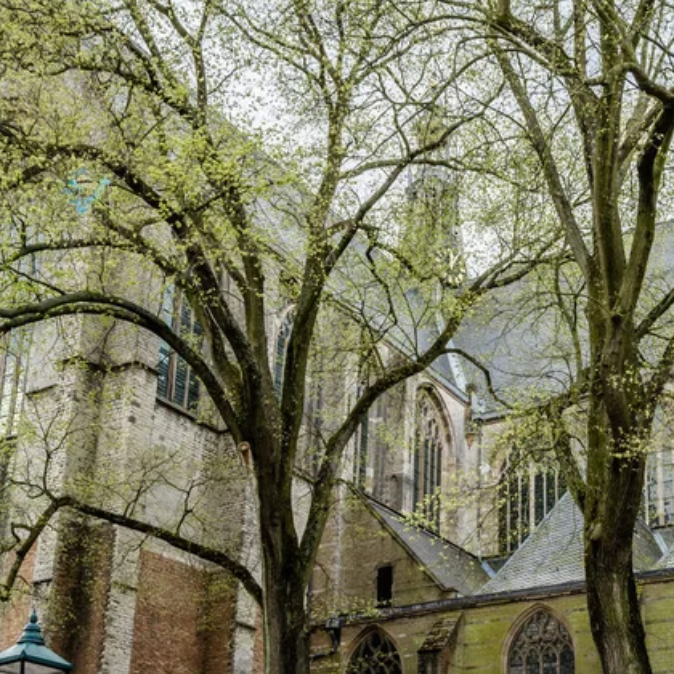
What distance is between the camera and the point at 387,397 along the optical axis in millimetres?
25362

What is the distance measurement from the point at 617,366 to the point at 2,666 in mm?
5073

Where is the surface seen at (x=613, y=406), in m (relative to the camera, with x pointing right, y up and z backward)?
(2.08, -0.53, -8.78)

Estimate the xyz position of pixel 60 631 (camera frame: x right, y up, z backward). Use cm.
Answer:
(-403, -429, -1672)

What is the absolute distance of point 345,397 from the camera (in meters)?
21.3

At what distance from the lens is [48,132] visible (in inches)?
445

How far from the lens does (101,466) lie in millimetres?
17975

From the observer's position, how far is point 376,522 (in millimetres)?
21811

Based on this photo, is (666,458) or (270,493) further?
(666,458)

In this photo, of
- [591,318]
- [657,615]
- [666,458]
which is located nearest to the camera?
[591,318]

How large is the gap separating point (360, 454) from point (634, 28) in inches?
632

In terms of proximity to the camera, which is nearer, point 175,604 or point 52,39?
point 52,39

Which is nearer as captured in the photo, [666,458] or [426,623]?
[426,623]

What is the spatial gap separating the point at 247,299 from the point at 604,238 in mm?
3741

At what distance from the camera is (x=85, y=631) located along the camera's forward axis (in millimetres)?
16882

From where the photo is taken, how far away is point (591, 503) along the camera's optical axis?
9200 millimetres

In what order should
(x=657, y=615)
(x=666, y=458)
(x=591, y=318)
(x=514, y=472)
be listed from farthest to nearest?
1. (x=666, y=458)
2. (x=657, y=615)
3. (x=514, y=472)
4. (x=591, y=318)

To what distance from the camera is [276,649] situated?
33.5ft

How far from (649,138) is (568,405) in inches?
113

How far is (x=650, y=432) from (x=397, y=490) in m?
15.7

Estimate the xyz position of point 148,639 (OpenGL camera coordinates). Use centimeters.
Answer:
(-291, -468, -1778)

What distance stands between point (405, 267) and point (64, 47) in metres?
4.08

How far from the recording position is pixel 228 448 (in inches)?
797
